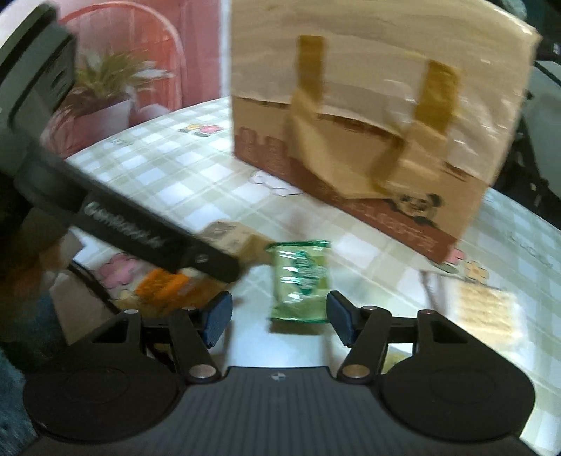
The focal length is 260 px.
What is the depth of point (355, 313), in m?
0.096
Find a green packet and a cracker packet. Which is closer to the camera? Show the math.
Green packet: at (301, 280), depth ≈ 17.9 cm
Cracker packet: at (487, 309), depth ≈ 15.2 cm
Depths: 15.2 < 17.9
Closer: cracker packet
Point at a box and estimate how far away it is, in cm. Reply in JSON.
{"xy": [368, 122], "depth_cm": 18.6}
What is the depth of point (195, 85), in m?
0.570
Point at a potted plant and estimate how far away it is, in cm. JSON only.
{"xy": [105, 91], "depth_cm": 41.6}
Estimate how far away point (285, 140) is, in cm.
26.3
